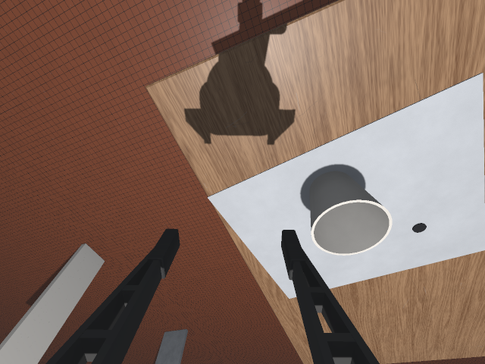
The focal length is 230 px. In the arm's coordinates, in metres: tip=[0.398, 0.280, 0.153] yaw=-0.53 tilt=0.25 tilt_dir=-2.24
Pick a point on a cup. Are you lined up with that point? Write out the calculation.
Cup: pixel (348, 219)
Where the gripper would land: (242, 137)
Offset right in the image: about 0.144 m
Offset up in the image: about -0.100 m
Image right, in the arm's axes = (cos(yaw), sin(yaw)) = (cos(-0.53), sin(-0.53)) = (0.863, -0.506)
Image up, in the arm's axes = (-sin(yaw), cos(yaw)) = (0.506, 0.863)
Move = offset right * image right + offset up * image up = 0.144 * (0.863, -0.506) + (-0.100) * (0.506, 0.863) = (0.074, -0.159) m
Goal = tip + move = (0.398, 0.280) + (0.074, -0.159) = (0.472, 0.121) m
Length of the move = sqrt(0.074^2 + (-0.159)^2) = 0.175 m
Lined up (within 0.02 m)? 0.175 >= 0.02, so no
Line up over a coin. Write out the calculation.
Coin: pixel (419, 227)
Where the gripper would land: (242, 137)
Offset right in the image: about 0.272 m
Offset up in the image: about -0.140 m
Image right, in the arm's axes = (cos(yaw), sin(yaw)) = (cos(-0.53), sin(-0.53)) = (0.863, -0.506)
Image up, in the arm's axes = (-sin(yaw), cos(yaw)) = (0.506, 0.863)
Move = offset right * image right + offset up * image up = 0.272 * (0.863, -0.506) + (-0.140) * (0.506, 0.863) = (0.164, -0.258) m
Goal = tip + move = (0.398, 0.280) + (0.164, -0.258) = (0.562, 0.022) m
Length of the move = sqrt(0.164^2 + (-0.258)^2) = 0.306 m
Lined up before the move (within 0.02 m)? 0.306 >= 0.02, so no
